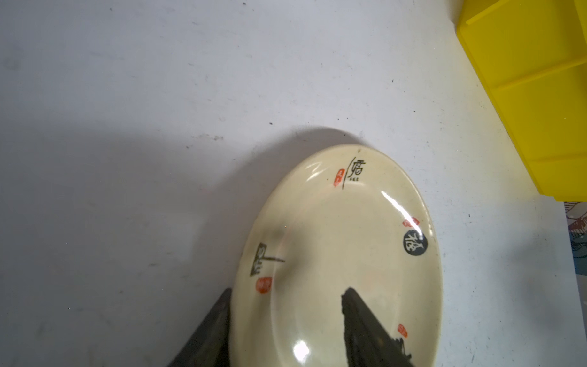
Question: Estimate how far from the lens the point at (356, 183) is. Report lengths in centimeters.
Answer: about 12.8cm

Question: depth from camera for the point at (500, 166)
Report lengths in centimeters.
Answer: about 30.2cm

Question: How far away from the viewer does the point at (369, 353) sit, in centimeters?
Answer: about 7.1cm

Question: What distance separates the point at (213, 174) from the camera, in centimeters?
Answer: about 9.7cm

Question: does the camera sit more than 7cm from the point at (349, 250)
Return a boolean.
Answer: true

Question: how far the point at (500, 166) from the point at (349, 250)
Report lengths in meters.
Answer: about 0.310m

